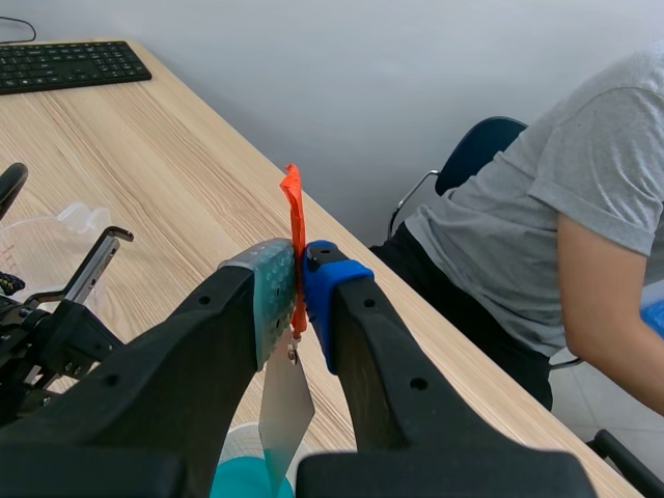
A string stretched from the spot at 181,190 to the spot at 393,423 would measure 55.8 cm.
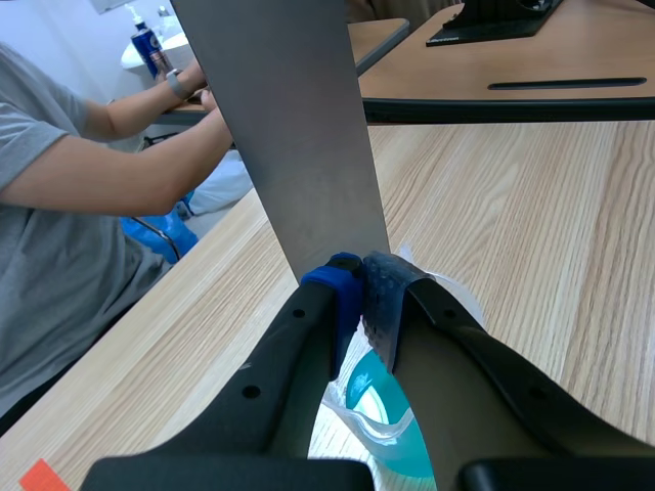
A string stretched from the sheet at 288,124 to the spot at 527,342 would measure 23.2 cm.
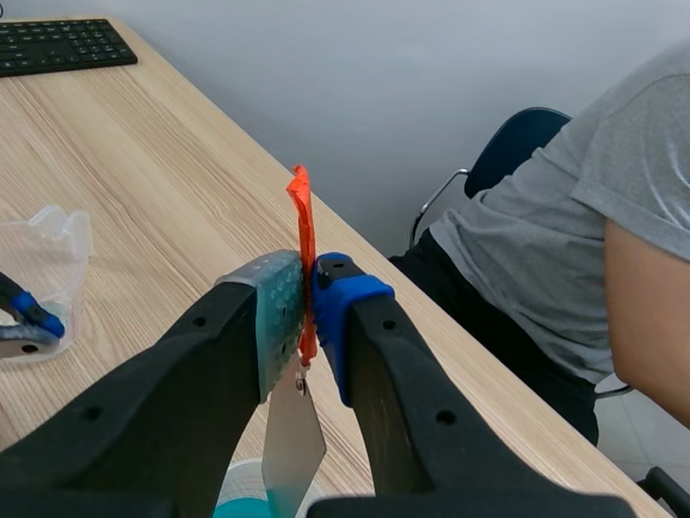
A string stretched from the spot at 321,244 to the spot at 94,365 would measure 27.4 cm.
